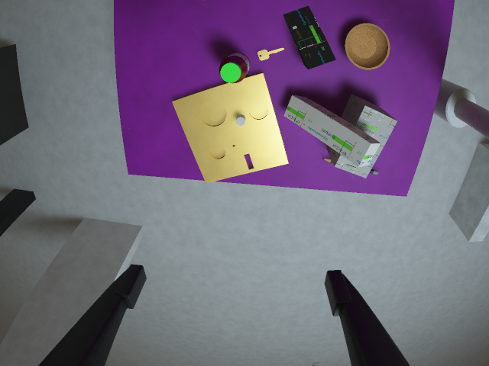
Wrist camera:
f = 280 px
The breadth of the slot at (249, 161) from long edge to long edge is 11 mm.
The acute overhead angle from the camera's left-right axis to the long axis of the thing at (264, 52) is 19°.
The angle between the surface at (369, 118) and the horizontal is 0°.
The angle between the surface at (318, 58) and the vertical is 59°.
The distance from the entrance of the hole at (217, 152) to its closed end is 7 mm.
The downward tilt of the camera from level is 59°.
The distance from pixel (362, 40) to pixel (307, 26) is 107 mm.
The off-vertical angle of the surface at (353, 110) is 0°.
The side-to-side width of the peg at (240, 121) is 17 mm.
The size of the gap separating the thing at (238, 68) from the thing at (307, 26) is 88 mm.
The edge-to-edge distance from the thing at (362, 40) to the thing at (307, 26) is 28 mm.
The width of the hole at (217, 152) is 33 mm.
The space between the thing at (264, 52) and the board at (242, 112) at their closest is 22 mm.
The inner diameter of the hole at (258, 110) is 36 mm.
